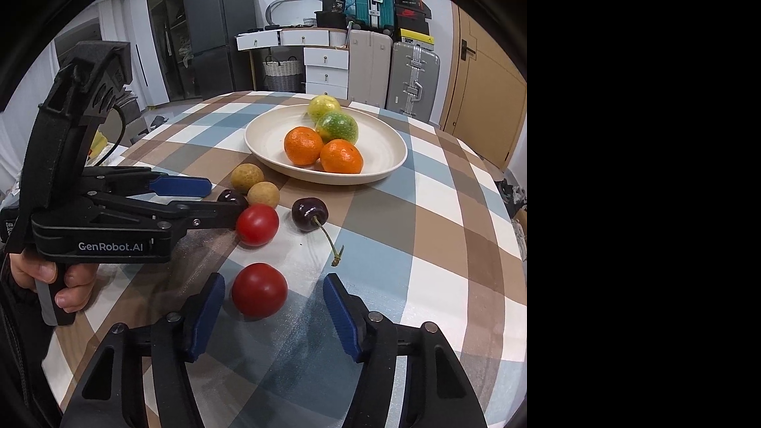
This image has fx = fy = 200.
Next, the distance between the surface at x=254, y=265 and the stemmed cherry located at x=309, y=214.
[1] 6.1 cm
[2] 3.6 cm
1

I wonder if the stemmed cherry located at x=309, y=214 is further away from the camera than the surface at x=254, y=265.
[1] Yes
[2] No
1

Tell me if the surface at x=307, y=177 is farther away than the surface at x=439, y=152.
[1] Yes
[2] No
2

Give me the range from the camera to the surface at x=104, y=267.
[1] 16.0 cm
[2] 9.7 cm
1

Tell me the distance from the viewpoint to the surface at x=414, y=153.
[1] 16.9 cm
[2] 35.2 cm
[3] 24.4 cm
3

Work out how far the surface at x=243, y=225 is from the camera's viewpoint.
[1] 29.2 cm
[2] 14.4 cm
2

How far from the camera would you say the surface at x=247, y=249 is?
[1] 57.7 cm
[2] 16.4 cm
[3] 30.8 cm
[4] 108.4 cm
2

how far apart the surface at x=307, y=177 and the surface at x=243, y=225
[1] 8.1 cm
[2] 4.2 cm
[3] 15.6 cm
1

